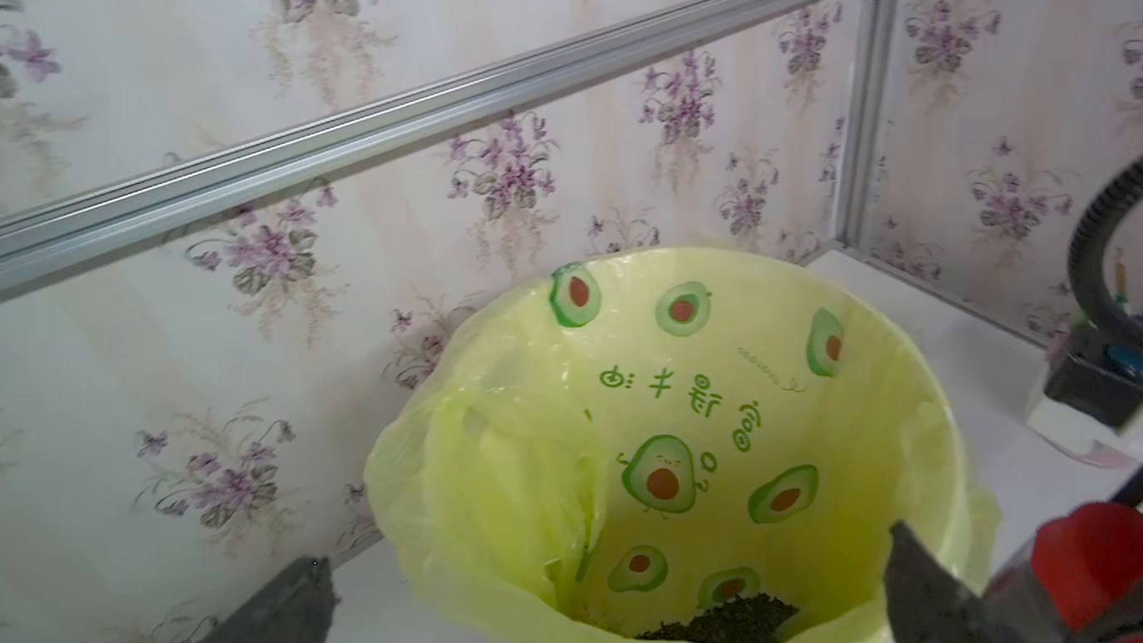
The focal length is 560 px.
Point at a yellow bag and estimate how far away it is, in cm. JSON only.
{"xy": [673, 436], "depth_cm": 43.3}
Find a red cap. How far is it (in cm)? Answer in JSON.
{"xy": [1097, 551], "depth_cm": 29.3}
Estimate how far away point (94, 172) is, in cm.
37.2
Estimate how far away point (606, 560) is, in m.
0.460
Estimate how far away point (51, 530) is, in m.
0.415
